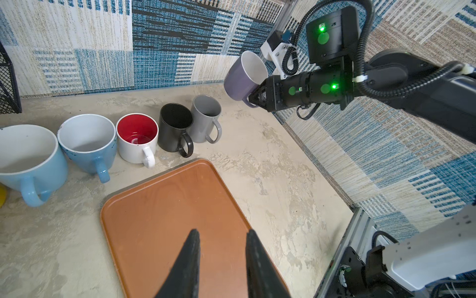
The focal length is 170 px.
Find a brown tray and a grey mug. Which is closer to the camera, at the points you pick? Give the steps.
Brown tray: at (167, 206), depth: about 37.9 cm
Grey mug: at (206, 121), depth: about 44.2 cm
Comparison: 37.9 < 44.2
Closer: brown tray
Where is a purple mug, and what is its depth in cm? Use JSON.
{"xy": [243, 77], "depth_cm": 38.4}
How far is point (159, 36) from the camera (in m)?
0.484
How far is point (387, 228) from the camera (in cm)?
62.4
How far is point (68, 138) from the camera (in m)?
0.299
